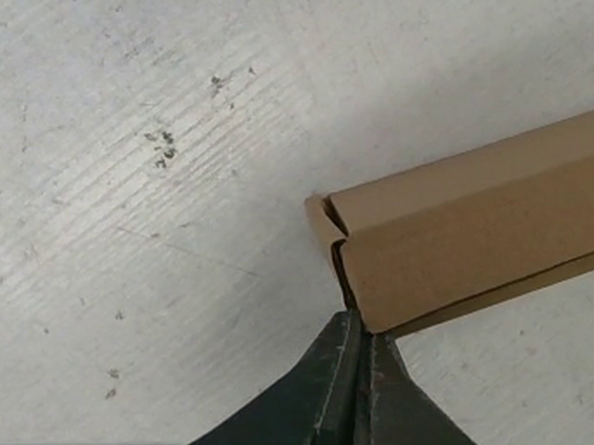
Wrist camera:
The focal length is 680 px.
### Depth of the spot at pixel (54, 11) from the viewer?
219 mm

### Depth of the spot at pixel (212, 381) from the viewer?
230 mm

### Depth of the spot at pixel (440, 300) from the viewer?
143 mm

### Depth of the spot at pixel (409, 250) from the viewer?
149 mm

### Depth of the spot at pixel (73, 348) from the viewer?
227 mm

